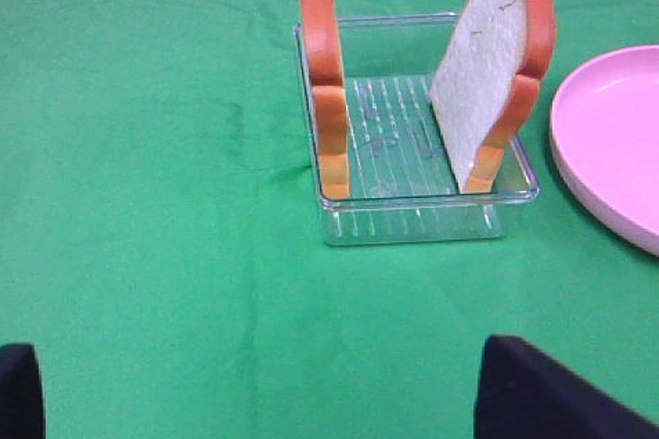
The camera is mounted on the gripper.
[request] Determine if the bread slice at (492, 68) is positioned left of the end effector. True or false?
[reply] false
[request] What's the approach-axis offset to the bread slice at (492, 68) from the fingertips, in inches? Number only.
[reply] 12.9
